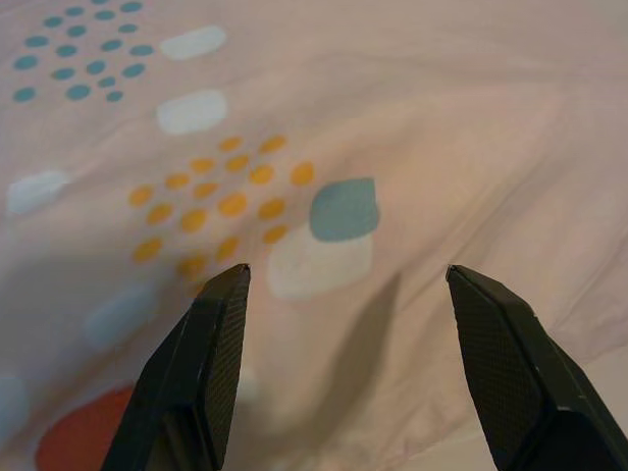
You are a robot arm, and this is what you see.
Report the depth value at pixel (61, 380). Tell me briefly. The distance between the lens and pixel (61, 380) is 112 millimeters.
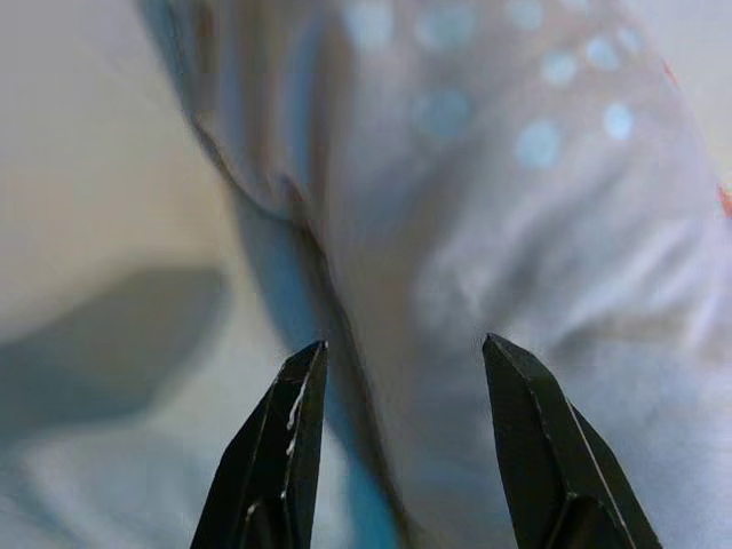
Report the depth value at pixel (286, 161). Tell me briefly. The distance between the lens and pixel (286, 161) is 151 millimeters.
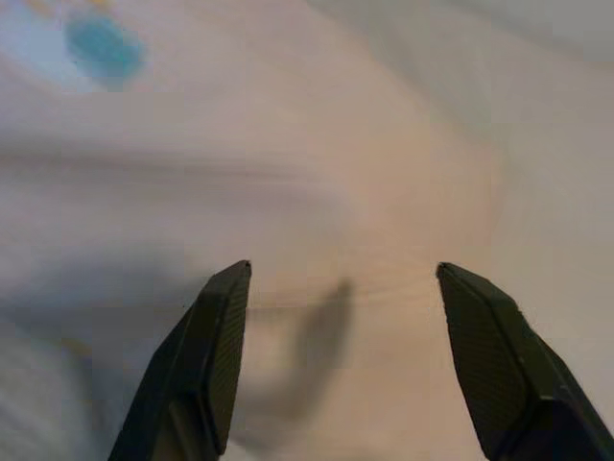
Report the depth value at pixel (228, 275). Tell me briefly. The distance between the lens and pixel (228, 275) is 99 millimeters.
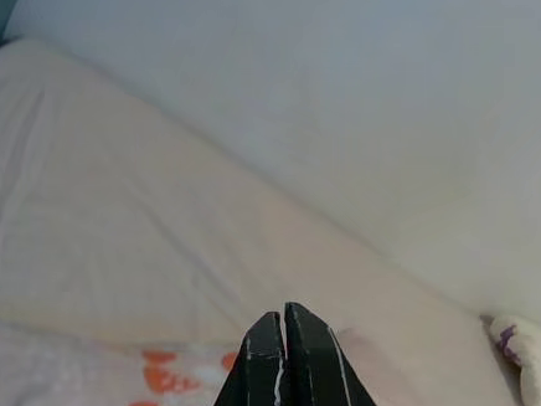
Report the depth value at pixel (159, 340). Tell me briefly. The distance between the lens and pixel (159, 340) is 555 millimeters.
